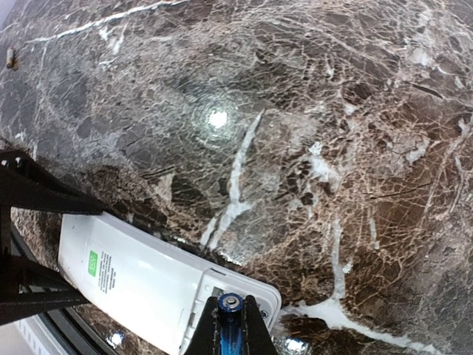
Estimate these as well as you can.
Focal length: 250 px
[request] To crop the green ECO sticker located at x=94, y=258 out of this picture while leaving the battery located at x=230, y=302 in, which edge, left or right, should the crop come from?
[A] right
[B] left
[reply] [B]
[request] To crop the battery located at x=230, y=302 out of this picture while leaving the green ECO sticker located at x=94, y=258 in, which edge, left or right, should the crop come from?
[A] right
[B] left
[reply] [A]
